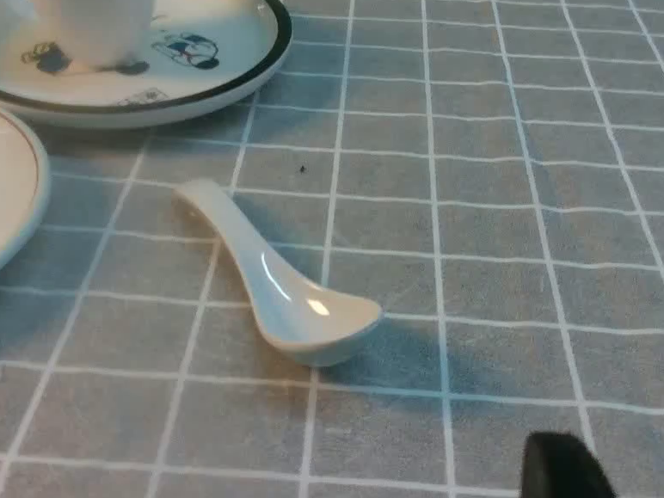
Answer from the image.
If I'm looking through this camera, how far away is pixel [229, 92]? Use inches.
15.7 in

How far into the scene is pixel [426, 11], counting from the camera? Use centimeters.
53.0 cm

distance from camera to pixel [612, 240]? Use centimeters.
35.2 cm

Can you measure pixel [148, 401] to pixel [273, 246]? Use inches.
3.8 in

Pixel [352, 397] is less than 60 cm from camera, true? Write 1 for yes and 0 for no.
1

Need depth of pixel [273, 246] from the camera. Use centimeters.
34.4 cm

